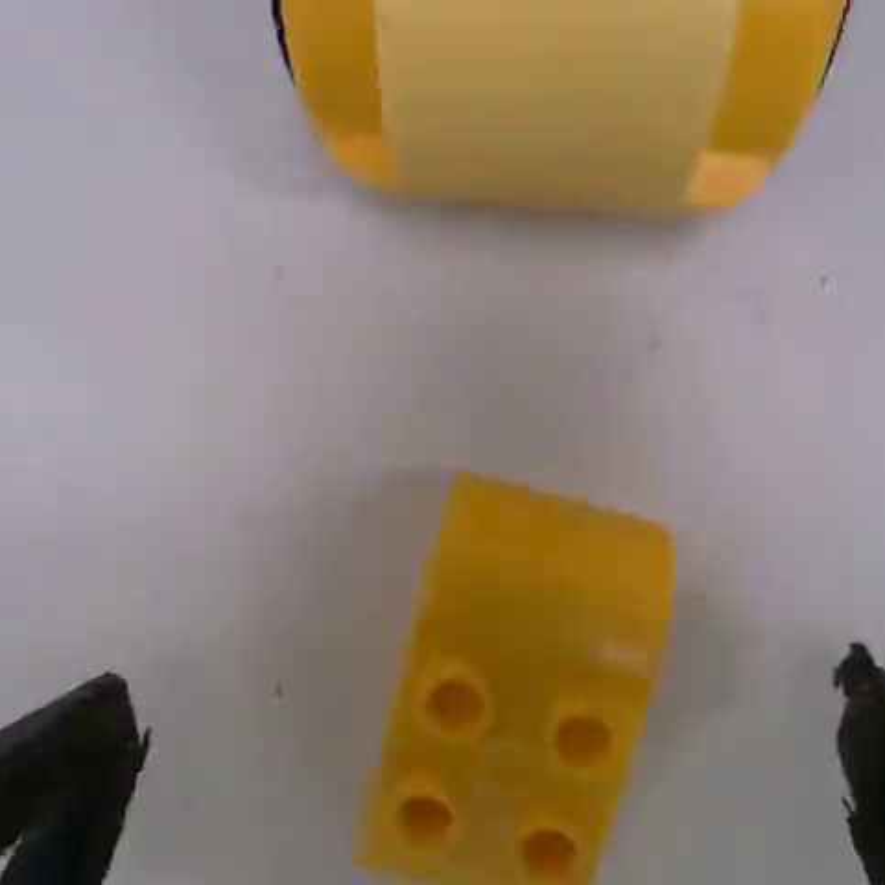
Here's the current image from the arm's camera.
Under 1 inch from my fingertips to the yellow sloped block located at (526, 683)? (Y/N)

Y

